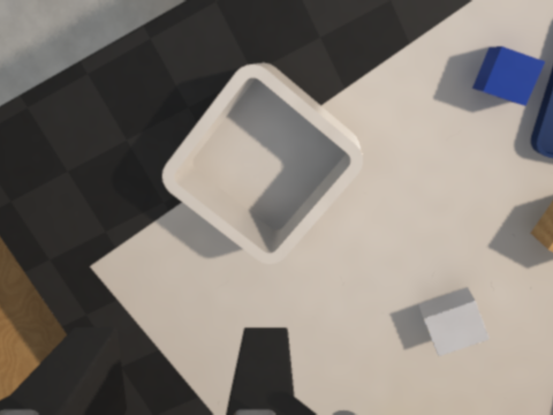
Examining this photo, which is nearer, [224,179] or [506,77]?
[506,77]

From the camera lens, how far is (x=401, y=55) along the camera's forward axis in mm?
359

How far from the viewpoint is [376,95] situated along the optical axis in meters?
0.368

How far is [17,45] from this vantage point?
127.8 centimetres

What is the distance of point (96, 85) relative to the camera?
0.386 m

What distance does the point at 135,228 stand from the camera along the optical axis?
0.412 meters

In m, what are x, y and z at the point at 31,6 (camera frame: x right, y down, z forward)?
(-0.546, -0.450, 1.250)

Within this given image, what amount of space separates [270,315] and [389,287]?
0.094 meters

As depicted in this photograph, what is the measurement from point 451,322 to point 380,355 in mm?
67

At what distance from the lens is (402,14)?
352 millimetres

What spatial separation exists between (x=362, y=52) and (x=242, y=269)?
0.179 metres

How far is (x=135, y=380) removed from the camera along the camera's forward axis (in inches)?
17.68

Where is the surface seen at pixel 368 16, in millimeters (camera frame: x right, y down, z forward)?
(60, -125, 355)

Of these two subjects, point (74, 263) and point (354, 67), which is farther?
point (74, 263)

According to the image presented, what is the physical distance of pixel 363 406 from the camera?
1.428ft

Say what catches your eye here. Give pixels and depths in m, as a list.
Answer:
- cube [508, 74]: 0.328 m
- bin [264, 163]: 0.385 m
- block [454, 322]: 0.382 m

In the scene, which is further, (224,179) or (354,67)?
(224,179)

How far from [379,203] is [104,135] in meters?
0.203
